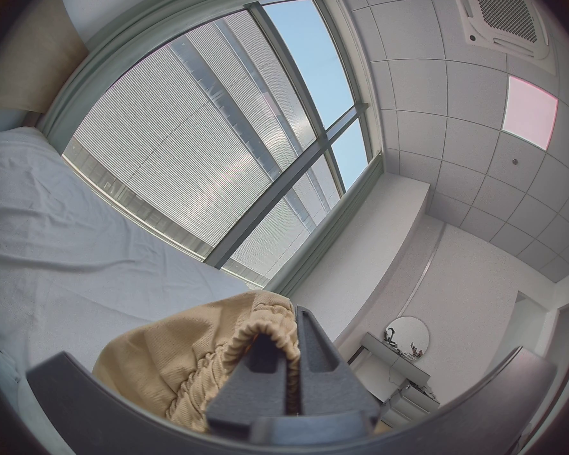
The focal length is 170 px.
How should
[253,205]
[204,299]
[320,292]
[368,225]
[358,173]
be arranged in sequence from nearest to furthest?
1. [204,299]
2. [253,205]
3. [320,292]
4. [368,225]
5. [358,173]

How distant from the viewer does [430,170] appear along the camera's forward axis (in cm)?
174.9

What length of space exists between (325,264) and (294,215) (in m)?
0.78

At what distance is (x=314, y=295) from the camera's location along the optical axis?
189.8cm

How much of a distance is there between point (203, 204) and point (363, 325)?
8.202 ft

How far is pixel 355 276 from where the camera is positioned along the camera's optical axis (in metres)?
1.81

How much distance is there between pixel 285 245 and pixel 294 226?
232mm

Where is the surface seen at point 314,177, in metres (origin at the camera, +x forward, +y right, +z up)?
(1.768, 0.332, 0.555)

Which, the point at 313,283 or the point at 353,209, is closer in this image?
the point at 313,283

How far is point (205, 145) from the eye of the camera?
1016 mm

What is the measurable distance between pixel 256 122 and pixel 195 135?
19.47 inches

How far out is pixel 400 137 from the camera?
1.75 meters

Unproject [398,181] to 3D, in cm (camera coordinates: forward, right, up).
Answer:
(222.6, 179.7, 71.3)

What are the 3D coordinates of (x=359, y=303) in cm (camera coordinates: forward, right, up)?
(163.9, 81.6, -84.0)

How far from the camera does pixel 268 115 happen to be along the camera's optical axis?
120.6 cm

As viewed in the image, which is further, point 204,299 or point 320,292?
point 320,292

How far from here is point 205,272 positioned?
42.69 inches

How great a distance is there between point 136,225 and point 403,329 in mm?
3029

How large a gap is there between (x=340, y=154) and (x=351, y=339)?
100.02 inches

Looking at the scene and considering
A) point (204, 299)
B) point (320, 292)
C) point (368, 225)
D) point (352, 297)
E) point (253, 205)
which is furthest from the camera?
point (368, 225)

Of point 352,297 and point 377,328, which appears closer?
point 352,297

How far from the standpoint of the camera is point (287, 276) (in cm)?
182.9

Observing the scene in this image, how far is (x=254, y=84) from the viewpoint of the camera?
3.330 ft
